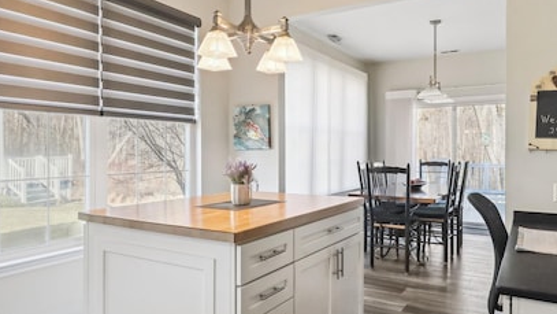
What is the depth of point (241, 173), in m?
2.414
